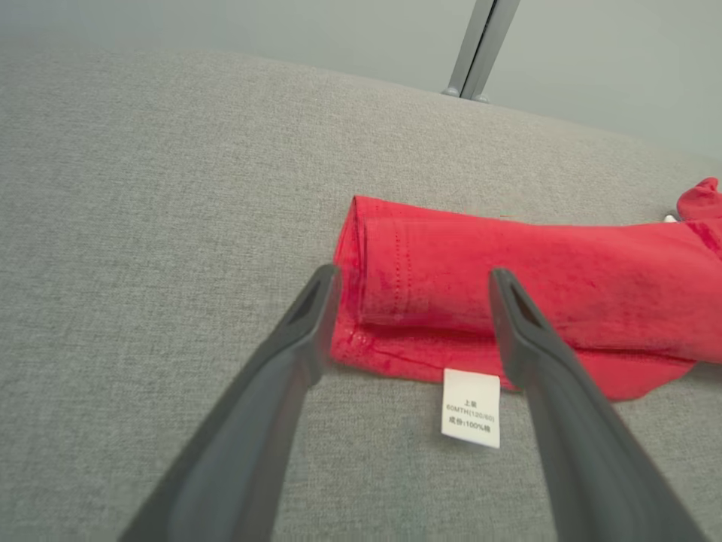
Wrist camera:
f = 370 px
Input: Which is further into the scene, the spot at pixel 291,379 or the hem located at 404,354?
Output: The hem located at 404,354
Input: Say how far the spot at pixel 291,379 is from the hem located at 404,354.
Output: 98 millimetres
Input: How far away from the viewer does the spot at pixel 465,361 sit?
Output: 168 millimetres
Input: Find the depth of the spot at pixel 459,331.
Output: 174 millimetres
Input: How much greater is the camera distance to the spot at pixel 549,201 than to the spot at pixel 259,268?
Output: 78 millimetres
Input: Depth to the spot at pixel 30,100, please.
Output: 248 millimetres
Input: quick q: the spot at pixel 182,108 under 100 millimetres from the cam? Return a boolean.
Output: False
